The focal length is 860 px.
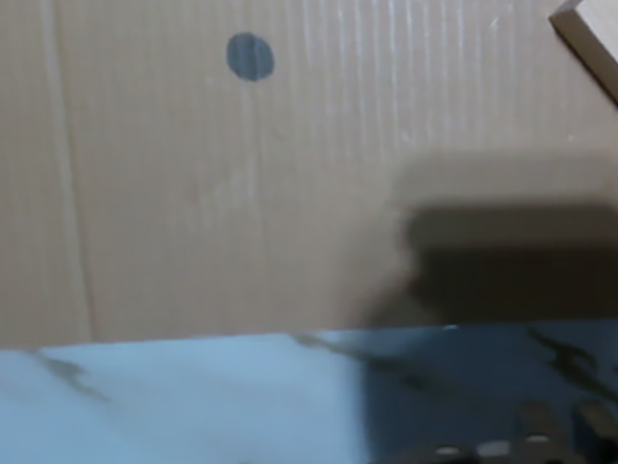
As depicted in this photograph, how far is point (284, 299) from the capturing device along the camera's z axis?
1.389 feet

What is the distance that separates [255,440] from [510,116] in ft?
0.672

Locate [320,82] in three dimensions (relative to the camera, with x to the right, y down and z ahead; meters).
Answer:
(0.005, -0.069, 0.401)

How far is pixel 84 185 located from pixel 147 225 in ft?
0.111

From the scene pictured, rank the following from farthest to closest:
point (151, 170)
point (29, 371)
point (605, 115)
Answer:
1. point (29, 371)
2. point (151, 170)
3. point (605, 115)

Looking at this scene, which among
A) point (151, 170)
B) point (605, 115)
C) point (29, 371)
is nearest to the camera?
point (605, 115)

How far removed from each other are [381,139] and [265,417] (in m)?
0.151

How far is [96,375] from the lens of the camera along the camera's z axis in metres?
0.442

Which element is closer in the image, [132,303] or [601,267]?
[601,267]

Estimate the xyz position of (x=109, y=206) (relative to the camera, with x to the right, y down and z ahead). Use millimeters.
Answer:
(-93, -12, 422)

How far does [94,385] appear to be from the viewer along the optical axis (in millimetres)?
443

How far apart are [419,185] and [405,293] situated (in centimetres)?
5.4

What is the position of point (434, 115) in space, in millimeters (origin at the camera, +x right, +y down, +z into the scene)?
(59, -55, 398)

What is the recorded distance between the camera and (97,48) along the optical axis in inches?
16.09

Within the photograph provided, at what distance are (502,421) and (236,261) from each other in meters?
0.155

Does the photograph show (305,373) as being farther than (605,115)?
Yes

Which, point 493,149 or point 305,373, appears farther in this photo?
point 305,373

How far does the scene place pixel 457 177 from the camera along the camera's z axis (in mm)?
403

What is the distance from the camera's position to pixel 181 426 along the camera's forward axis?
0.443 meters

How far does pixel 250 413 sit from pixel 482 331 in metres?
0.123

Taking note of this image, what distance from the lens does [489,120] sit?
0.395 meters

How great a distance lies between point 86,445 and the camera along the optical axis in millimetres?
450

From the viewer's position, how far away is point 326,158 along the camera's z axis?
0.408m
